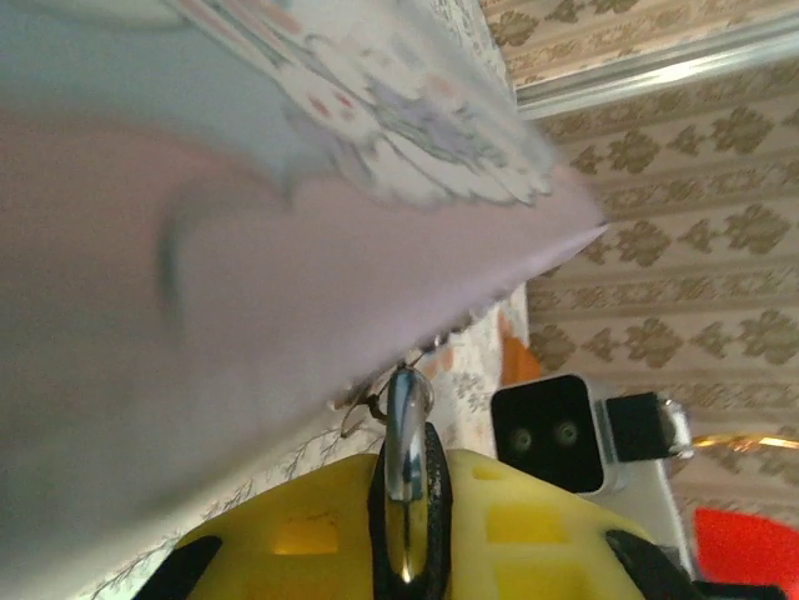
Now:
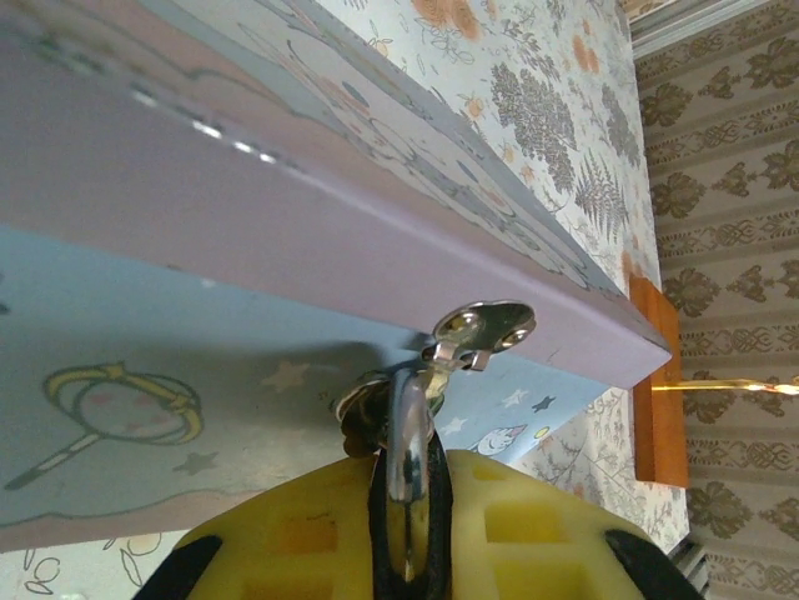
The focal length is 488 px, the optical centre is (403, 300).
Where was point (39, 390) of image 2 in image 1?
out of view
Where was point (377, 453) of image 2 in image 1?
moved
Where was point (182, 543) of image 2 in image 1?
on the gripper
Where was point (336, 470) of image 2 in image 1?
on the gripper
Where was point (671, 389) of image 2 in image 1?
hidden
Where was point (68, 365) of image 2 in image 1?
out of view
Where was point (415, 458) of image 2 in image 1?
moved
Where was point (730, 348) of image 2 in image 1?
hidden
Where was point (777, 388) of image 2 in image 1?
hidden
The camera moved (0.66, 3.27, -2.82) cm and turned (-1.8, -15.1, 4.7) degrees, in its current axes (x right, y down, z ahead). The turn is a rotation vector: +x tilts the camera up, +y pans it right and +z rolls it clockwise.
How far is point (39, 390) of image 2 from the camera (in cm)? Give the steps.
Same point in image 1: out of view, so can't triangulate
Depth by eye ≈ 6.1 cm
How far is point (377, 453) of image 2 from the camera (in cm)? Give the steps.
Same point in image 1: it moved, so can't triangulate
Depth by eye ≈ 8.9 cm
